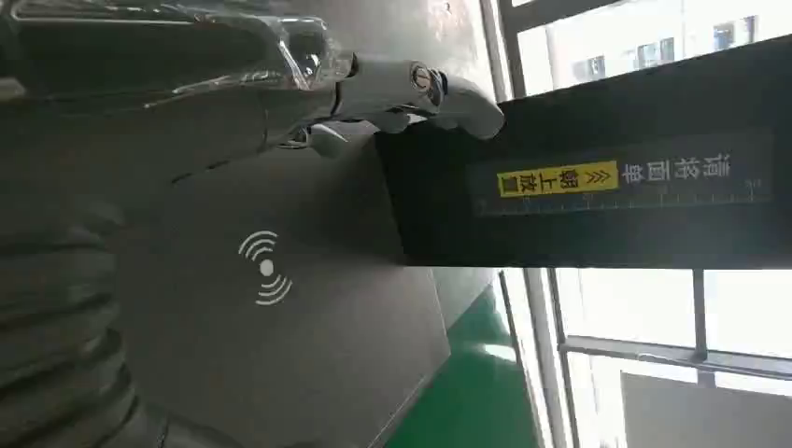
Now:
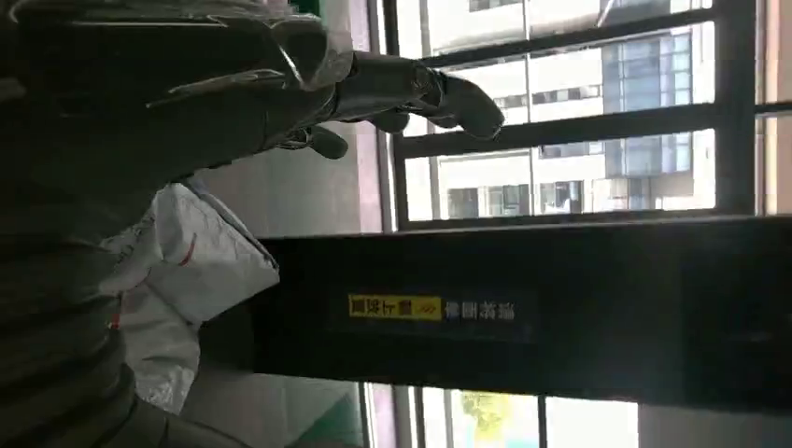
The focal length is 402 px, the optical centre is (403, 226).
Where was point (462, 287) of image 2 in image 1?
[648, 142]
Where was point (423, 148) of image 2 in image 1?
[535, 18]
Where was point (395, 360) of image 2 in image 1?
[560, 241]
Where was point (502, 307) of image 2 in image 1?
[711, 161]
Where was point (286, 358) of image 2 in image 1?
[435, 250]
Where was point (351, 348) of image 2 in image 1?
[506, 232]
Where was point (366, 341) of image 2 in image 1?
[523, 223]
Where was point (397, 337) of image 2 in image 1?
[561, 214]
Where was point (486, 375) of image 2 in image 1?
[684, 248]
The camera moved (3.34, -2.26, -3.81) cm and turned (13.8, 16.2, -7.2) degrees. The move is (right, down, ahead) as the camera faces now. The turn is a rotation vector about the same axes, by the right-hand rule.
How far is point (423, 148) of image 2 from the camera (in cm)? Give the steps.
Same point in image 1: (535, 18)
Lens distortion: small
With the camera's turn undone = (535, 18) rotated by (-13.8, -16.2, 7.2) degrees = (427, 145)
Parallax in x = 427 − 423 = 4 px, too small to triangulate
Estimated depth ≈ 261.8 cm
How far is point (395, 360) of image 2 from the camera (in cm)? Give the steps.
Same point in image 1: (560, 241)
Lens distortion: small
With the camera's turn undone = (560, 241) rotated by (-13.8, -16.2, 7.2) degrees = (434, 349)
Parallax in x = 434 − 395 = 39 px
Pixels from centre = 434 − 403 = 31 px
Depth = (focal length × move right − pixels from centre × move ahead) ÷ parallax = (402 × 3.34 − 31 × (-3.81)) ÷ 39 = (1342.68 − (-118.11)) ÷ 39 = 1460.79 ÷ 39 = 37.5 cm
